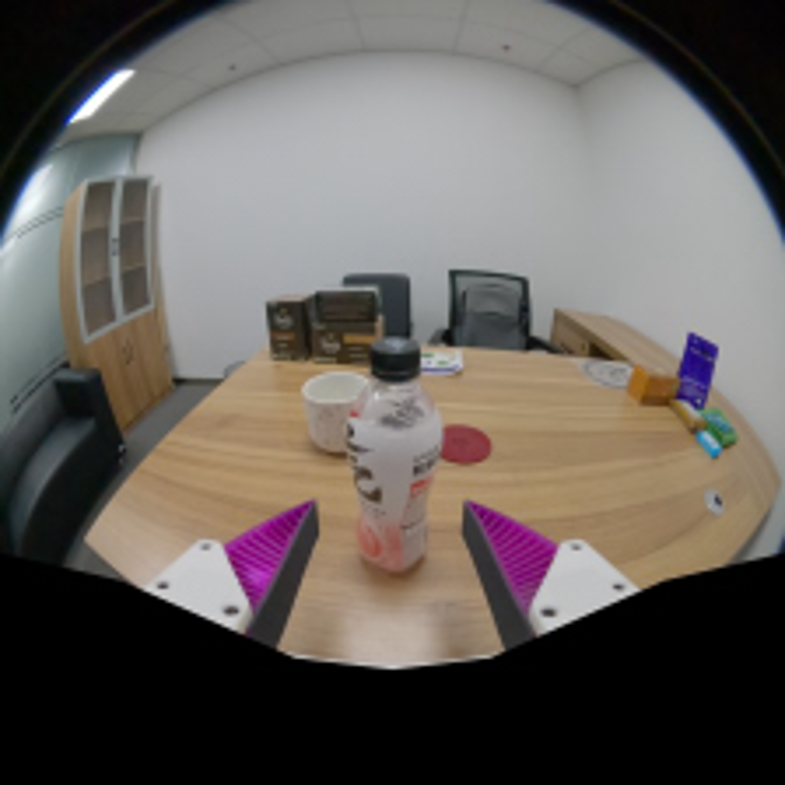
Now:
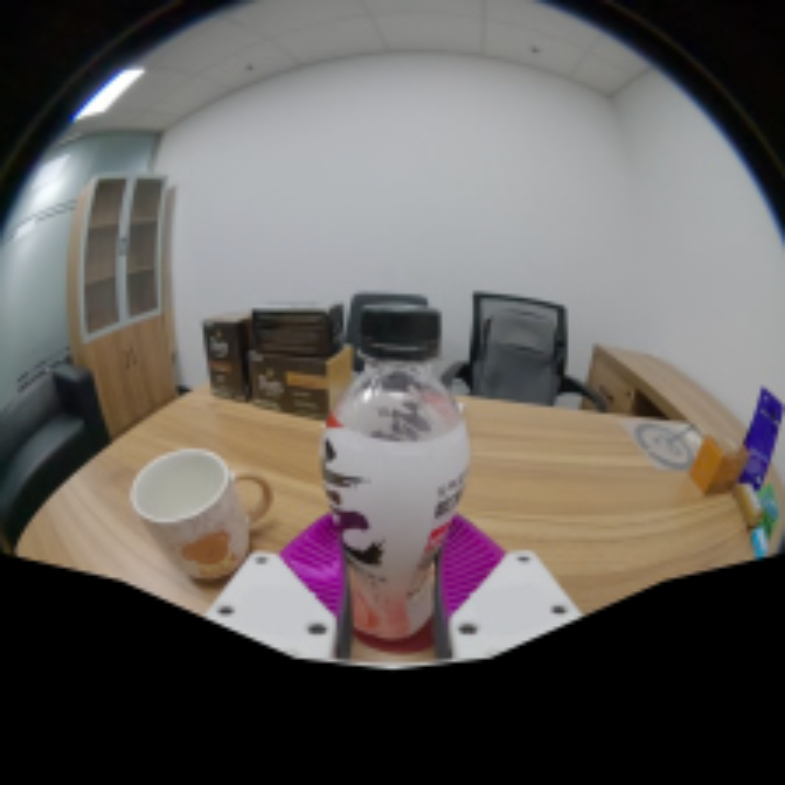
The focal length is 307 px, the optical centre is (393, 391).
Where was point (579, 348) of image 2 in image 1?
[542, 312]
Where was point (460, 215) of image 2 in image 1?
[434, 203]
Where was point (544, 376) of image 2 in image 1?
[513, 336]
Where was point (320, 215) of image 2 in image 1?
[307, 206]
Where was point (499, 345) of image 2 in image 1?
[474, 312]
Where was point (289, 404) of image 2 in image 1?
[345, 357]
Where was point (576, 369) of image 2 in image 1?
[539, 330]
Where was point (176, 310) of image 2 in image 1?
[167, 303]
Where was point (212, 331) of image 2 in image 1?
[275, 308]
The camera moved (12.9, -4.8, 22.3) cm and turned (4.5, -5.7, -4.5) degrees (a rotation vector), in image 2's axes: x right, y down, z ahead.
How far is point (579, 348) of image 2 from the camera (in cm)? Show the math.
Same point in image 1: (542, 312)
Lens distortion: too large to triangulate
Depth ~ 146.6 cm
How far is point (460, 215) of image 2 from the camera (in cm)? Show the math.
Same point in image 1: (434, 203)
Lens distortion: too large to triangulate
Depth ~ 135.6 cm
